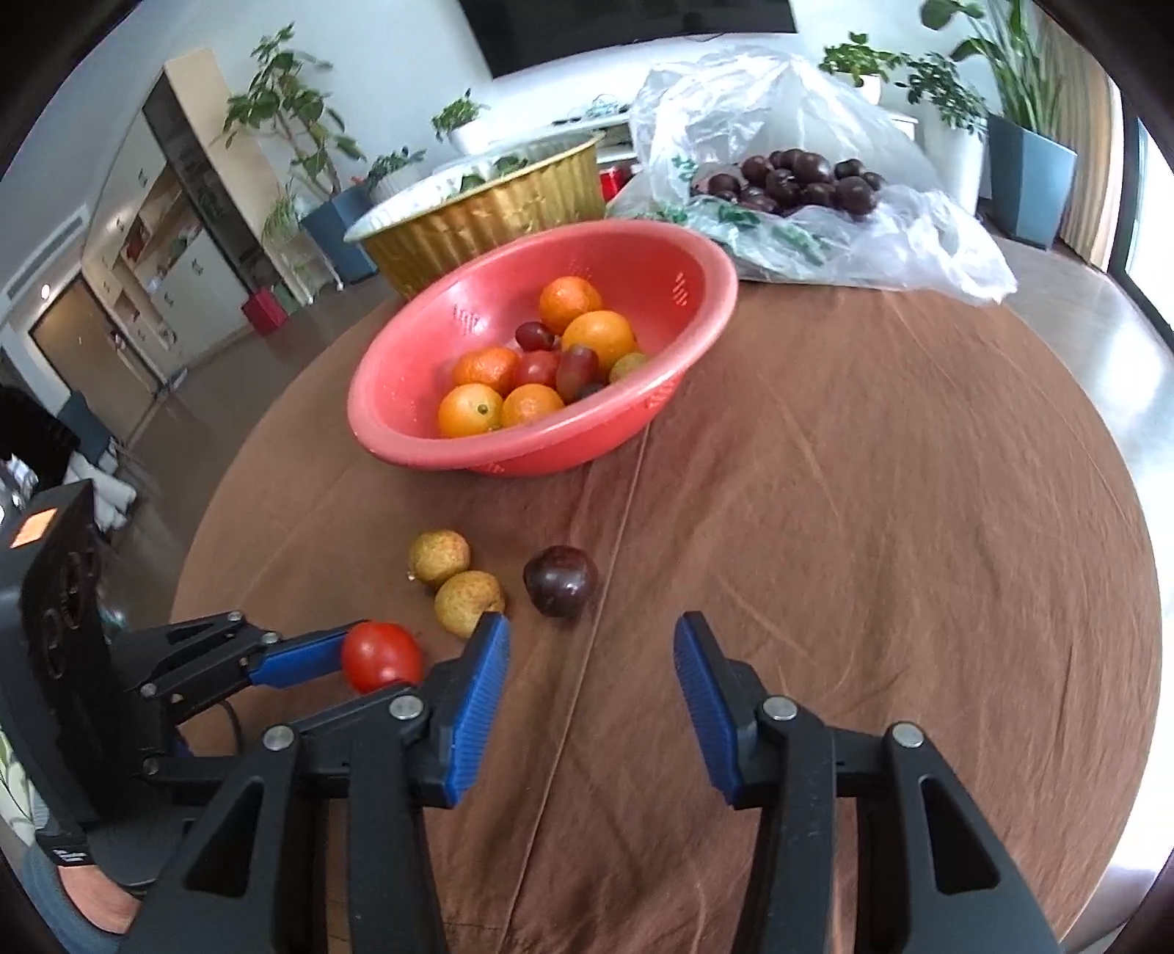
### Determine the physical width of the plum. Report lengths in inches.
1 inch

### How far does the plum lie from the point of view of this shot? Report lengths in inches.
6 inches

